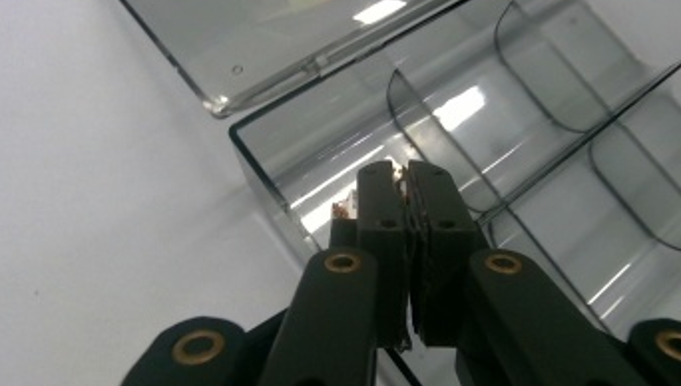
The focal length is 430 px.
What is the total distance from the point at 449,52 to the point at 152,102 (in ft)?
0.380

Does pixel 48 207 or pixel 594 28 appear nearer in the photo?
pixel 48 207

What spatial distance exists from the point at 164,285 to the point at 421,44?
0.124 metres

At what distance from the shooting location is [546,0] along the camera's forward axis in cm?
18.9

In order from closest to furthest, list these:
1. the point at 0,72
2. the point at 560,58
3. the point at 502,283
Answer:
the point at 502,283 → the point at 0,72 → the point at 560,58

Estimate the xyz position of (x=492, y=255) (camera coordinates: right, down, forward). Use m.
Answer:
(0.029, 0.012, 0.079)

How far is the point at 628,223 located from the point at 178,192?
176mm

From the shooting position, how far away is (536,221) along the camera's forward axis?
0.538 feet

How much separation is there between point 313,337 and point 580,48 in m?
0.192

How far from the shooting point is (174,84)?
0.553ft

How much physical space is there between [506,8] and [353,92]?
80 mm

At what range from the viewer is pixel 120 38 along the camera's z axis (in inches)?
6.79

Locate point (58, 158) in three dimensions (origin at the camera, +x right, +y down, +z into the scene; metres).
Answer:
(-0.096, -0.012, 0.155)

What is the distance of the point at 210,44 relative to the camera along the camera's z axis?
17.0 centimetres

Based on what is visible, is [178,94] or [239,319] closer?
[239,319]

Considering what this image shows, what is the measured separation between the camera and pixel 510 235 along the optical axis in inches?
6.09

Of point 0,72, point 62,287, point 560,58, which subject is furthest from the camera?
point 560,58

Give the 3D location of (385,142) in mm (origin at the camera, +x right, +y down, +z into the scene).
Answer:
(17, -19, 165)

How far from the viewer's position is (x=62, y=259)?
0.472 ft

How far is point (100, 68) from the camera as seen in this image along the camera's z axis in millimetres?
167

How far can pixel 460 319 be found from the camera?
0.084 metres

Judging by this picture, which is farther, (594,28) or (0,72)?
(594,28)

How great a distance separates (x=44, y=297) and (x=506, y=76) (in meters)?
0.188
